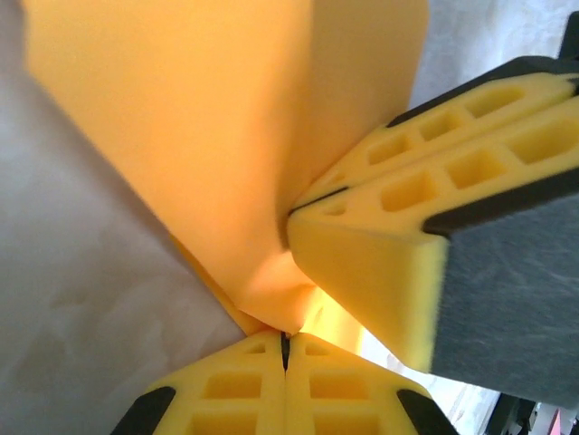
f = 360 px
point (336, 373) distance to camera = 7.1 cm.
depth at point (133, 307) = 6.9 cm.
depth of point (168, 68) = 6.4 cm.
